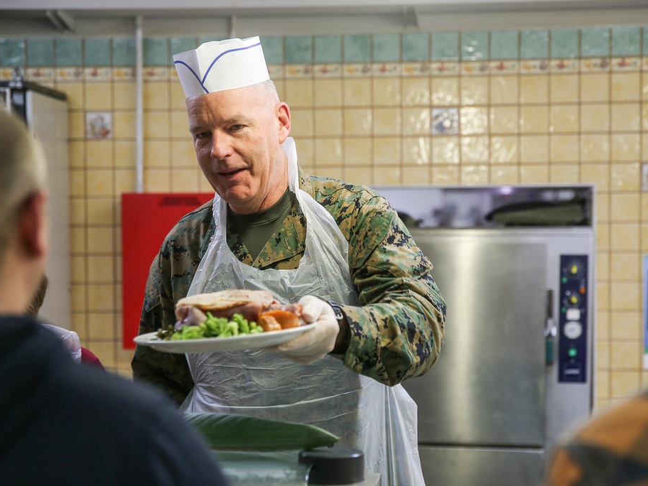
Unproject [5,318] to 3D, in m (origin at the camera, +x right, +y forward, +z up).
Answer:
(-0.28, 0.66, -0.07)

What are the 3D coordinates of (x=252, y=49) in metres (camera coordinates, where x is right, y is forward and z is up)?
(-0.18, 1.92, 0.48)

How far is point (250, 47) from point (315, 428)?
101 centimetres

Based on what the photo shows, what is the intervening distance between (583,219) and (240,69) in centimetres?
216

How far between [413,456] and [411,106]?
2464 mm

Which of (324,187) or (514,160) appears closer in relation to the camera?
(324,187)

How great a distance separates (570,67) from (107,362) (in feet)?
9.23

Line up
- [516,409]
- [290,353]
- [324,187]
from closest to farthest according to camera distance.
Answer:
[290,353]
[324,187]
[516,409]

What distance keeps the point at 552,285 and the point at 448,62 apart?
4.12ft

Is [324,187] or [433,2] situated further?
[433,2]

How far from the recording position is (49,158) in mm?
3792

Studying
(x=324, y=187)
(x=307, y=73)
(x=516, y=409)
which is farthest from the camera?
(x=307, y=73)

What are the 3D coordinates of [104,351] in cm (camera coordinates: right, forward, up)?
(-115, 402, -57)

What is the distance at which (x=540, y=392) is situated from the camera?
3.36 metres

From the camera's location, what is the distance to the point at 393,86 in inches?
154

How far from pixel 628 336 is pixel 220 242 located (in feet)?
8.75

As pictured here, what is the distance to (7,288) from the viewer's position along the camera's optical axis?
2.26 ft

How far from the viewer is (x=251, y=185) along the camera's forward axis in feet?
5.94

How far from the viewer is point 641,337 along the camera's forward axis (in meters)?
3.81

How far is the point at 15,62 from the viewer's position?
160 inches

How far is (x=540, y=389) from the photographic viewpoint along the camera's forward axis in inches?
132

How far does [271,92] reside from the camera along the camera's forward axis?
1.93 meters
